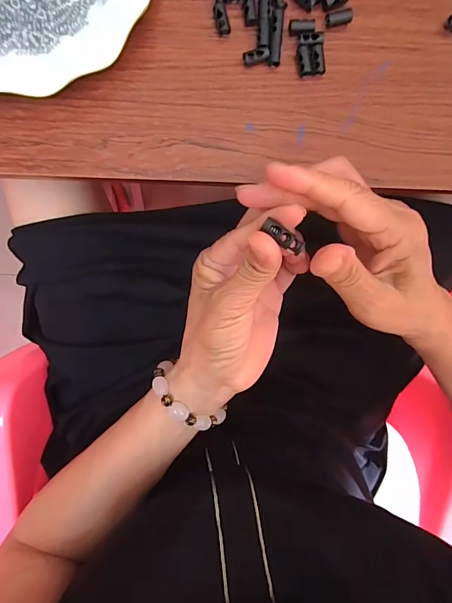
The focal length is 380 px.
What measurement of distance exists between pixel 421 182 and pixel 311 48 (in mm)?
131

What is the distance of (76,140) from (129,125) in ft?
0.133

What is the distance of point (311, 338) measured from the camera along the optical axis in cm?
41.0

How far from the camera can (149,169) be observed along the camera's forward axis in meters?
0.281

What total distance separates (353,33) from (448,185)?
0.136 metres

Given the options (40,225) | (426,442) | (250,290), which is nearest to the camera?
(250,290)

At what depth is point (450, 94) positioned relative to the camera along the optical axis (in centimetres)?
29.4

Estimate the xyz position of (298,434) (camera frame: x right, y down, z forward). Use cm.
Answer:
(7.1, 13.2, 37.1)

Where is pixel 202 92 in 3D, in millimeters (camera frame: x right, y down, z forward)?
(-17, -156, 279)

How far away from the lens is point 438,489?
1.233 ft

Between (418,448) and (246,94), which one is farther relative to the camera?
(418,448)

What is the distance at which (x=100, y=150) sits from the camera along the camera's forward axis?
275 mm

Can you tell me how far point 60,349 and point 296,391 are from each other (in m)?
0.247

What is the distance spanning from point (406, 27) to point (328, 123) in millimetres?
94

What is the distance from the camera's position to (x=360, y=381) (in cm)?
42.6

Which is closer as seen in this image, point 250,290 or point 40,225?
point 250,290

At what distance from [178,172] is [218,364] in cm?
15.0

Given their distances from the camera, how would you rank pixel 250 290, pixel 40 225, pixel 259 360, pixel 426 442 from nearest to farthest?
pixel 250 290 < pixel 259 360 < pixel 40 225 < pixel 426 442

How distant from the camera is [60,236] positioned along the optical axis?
0.356 meters

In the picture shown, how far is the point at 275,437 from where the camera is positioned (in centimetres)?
34.9

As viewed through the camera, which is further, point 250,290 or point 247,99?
point 247,99

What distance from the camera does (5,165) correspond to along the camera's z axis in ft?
0.887

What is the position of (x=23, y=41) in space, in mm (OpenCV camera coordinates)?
(-137, -175, 253)
